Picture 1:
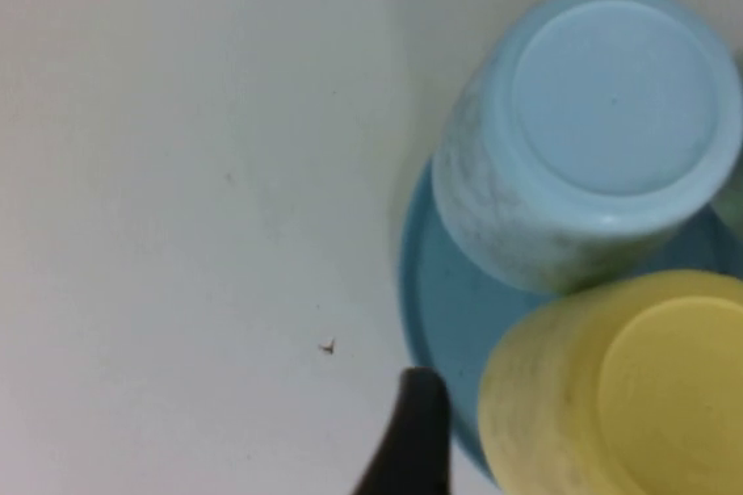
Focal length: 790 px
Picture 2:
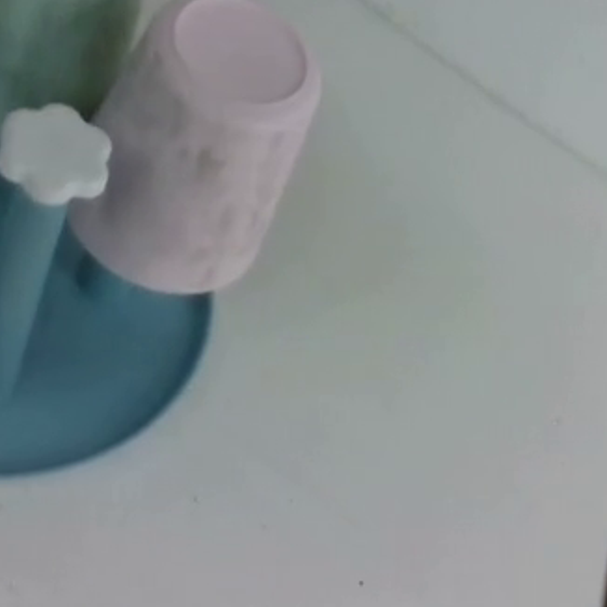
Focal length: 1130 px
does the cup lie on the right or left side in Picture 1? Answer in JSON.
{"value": "right"}

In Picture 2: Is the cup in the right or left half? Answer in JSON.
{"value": "left"}

